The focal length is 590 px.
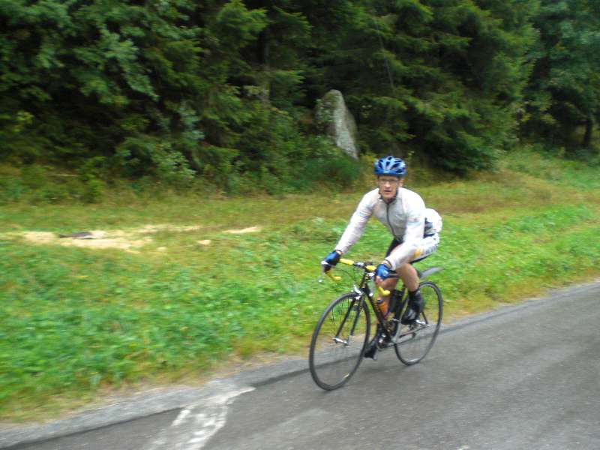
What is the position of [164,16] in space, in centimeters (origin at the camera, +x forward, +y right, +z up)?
(1397, -319, 490)

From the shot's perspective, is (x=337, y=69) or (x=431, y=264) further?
(x=337, y=69)

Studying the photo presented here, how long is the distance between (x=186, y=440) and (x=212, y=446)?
22cm

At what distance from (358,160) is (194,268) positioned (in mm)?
12573

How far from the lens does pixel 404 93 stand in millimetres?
21062

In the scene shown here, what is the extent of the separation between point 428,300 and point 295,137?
1278 cm

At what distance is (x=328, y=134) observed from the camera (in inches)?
795

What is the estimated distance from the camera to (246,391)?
5270 millimetres

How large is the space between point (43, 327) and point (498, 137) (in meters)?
21.1

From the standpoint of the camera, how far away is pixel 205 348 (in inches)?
234

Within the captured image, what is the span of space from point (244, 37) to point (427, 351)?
1092 centimetres

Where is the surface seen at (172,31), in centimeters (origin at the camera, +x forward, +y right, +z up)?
(1372, -296, 449)

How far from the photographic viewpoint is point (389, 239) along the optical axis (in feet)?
38.1

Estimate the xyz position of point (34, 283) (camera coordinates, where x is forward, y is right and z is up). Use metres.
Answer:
(7.21, -3.22, -0.72)

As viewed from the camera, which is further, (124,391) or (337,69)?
(337,69)

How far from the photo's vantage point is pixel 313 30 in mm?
18406

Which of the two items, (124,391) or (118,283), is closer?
(124,391)

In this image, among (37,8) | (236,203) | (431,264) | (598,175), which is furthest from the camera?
(598,175)

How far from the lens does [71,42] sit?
13.1 meters

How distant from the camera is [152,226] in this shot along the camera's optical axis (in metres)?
11.1

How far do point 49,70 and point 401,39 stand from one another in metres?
12.2

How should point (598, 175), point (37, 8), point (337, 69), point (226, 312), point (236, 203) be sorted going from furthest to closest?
point (598, 175), point (337, 69), point (236, 203), point (37, 8), point (226, 312)

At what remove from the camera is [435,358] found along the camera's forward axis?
6.46 m
